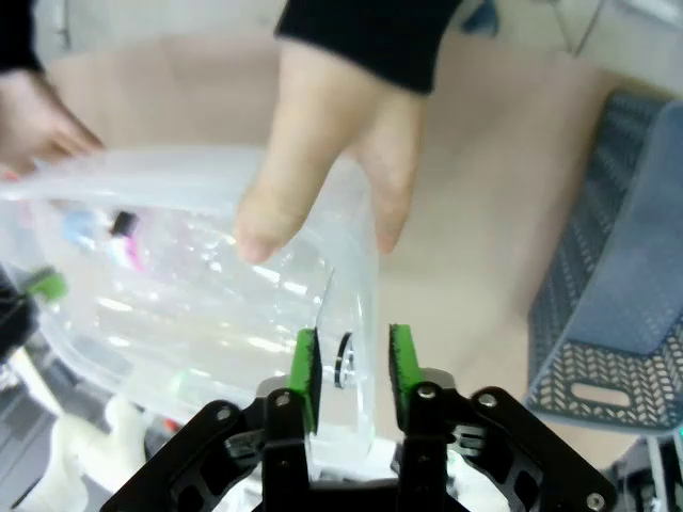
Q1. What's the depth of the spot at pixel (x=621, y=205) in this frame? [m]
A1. 0.232 m

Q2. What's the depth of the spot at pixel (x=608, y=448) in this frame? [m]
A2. 0.450 m

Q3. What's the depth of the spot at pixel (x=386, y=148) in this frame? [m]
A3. 0.215 m

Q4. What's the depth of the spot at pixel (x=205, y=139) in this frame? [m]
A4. 0.456 m

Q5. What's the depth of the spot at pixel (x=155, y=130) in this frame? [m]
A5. 0.472 m

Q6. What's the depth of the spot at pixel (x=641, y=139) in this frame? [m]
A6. 0.216 m

